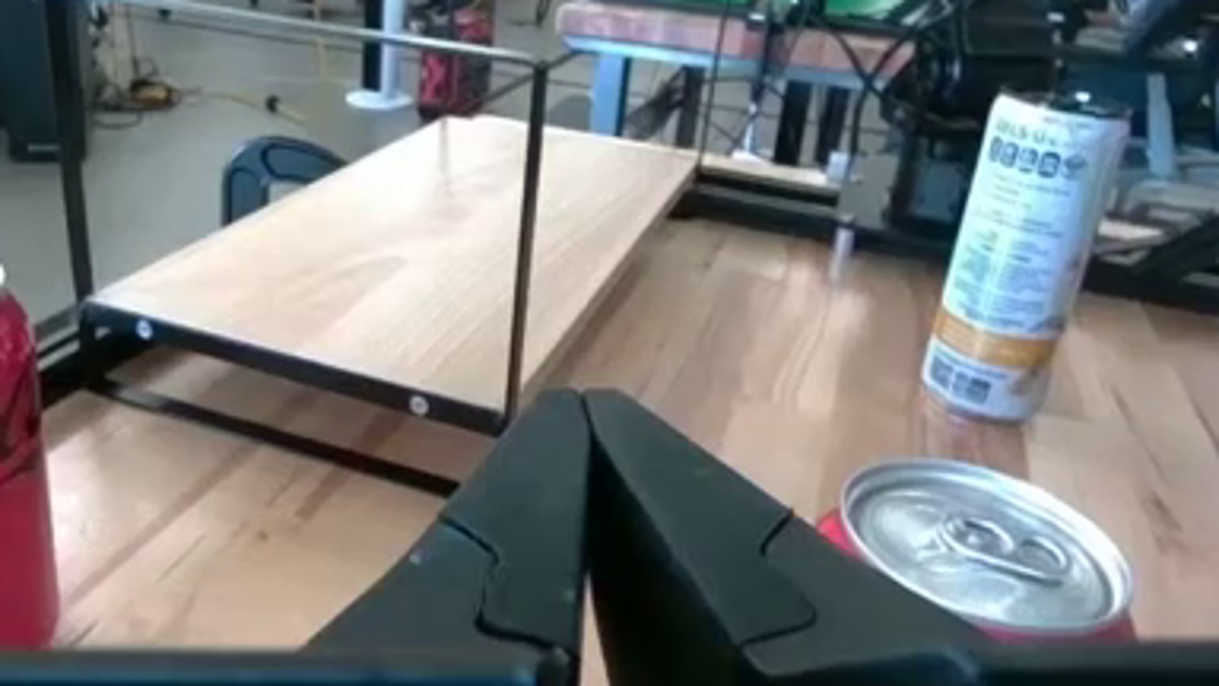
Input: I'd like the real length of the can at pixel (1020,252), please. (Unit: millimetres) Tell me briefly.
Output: The true length of the can at pixel (1020,252), not its pixel size, is 161 millimetres.
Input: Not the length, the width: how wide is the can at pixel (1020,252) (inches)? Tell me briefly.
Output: The real-world width of the can at pixel (1020,252) is close to 2.3 inches.
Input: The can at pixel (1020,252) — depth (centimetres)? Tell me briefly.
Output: In this image, the depth of the can at pixel (1020,252) is roughly 48.0 centimetres.
